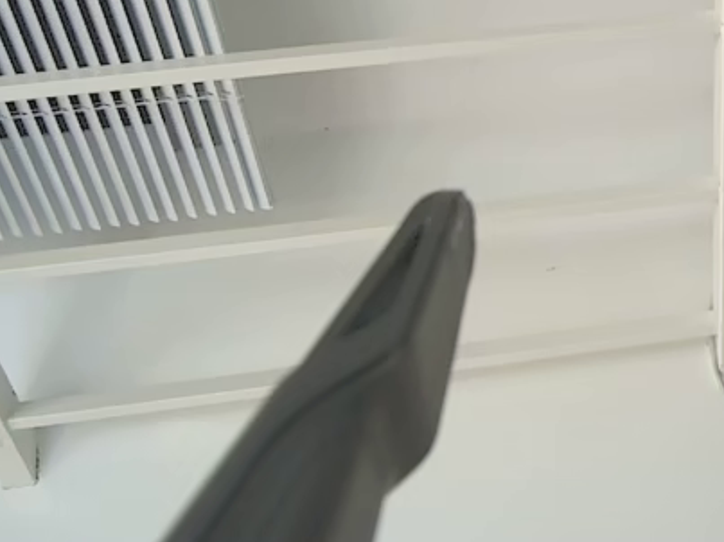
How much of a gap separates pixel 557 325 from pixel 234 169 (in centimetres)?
41.1

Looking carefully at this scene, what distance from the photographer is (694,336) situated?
1004 mm

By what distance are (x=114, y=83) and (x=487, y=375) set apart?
0.516 metres

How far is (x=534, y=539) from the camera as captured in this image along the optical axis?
3.435ft

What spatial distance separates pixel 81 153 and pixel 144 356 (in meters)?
0.279

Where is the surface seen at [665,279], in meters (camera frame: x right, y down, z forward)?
(0.370, 0.017, 1.052)

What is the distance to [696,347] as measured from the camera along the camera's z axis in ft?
3.387

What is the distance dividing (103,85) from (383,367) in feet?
2.858

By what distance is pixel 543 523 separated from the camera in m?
1.048

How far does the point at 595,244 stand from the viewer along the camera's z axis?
1.076 m

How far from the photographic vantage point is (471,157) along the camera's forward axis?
1.149 metres

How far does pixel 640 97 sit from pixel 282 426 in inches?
42.25

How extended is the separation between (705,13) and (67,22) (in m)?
0.601

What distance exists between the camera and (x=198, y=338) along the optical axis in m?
1.151

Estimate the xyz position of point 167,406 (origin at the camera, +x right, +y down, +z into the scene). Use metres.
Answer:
(-0.205, 0.148, 1.121)

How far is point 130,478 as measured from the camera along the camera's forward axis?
45.71 inches

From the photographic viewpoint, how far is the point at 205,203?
1.027m

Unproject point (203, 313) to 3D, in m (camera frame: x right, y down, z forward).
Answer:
(-0.176, 0.046, 1.155)
